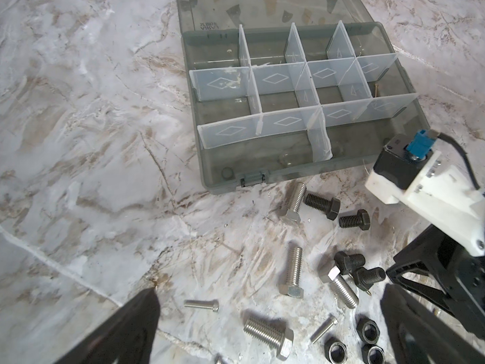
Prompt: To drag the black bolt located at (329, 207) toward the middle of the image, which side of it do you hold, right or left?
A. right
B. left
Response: B

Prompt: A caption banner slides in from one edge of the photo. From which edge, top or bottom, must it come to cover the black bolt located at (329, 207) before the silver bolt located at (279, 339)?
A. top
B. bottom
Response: A

